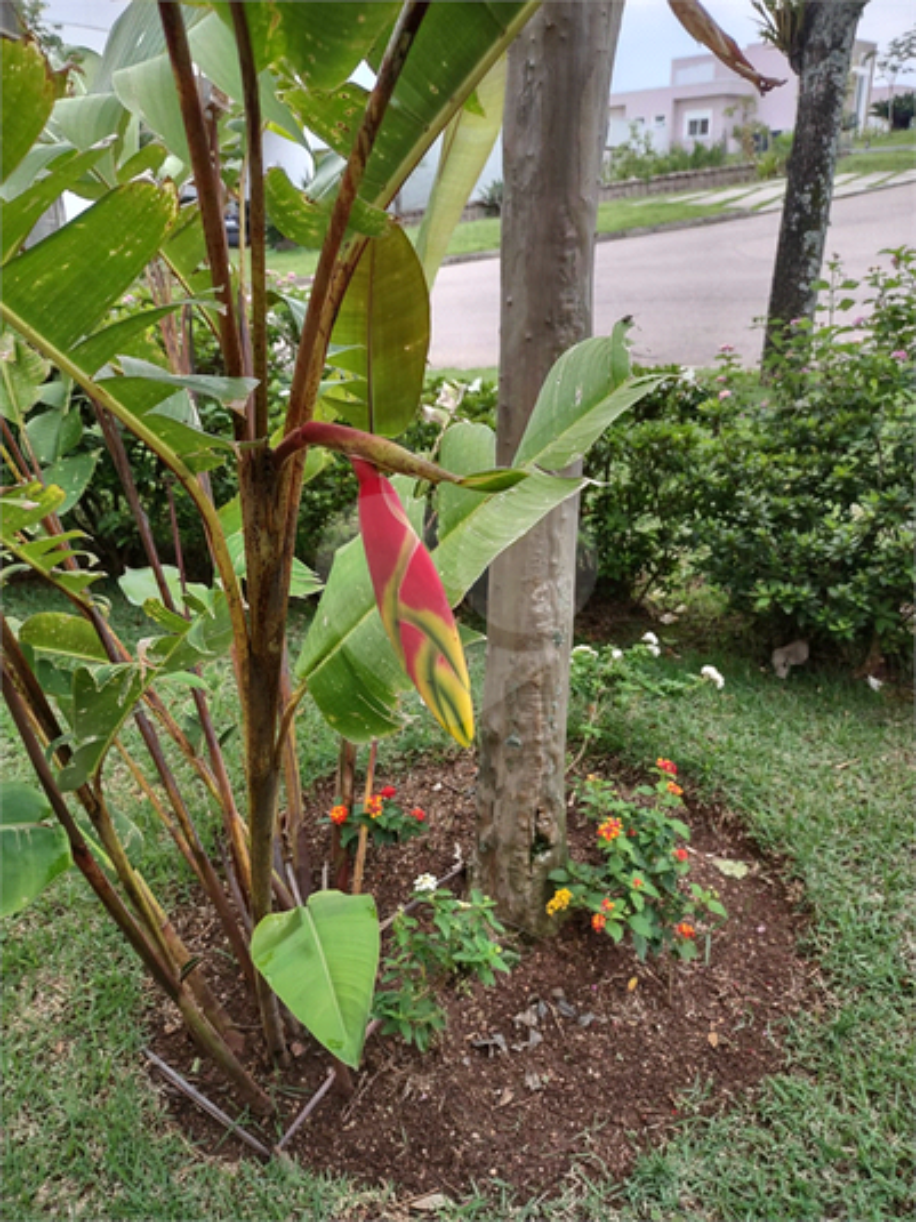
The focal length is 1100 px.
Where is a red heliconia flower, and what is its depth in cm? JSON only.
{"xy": [414, 604], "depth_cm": 102.2}
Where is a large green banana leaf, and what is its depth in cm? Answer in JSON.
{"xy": [460, 563], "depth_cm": 143.2}
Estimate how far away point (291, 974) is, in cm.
133.0
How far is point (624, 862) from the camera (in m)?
1.908
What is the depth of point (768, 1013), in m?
1.861
